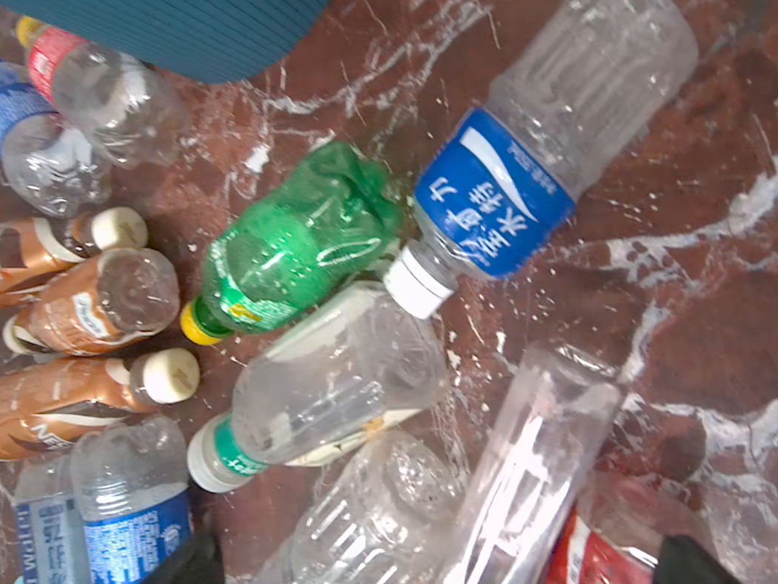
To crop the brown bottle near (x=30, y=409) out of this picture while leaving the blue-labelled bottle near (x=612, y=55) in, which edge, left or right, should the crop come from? left
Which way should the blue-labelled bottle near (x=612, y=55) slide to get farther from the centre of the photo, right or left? right
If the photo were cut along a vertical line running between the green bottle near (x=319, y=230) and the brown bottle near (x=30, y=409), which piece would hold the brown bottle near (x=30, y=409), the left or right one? left
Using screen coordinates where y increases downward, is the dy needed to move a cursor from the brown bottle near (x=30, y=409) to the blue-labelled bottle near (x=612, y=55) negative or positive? negative
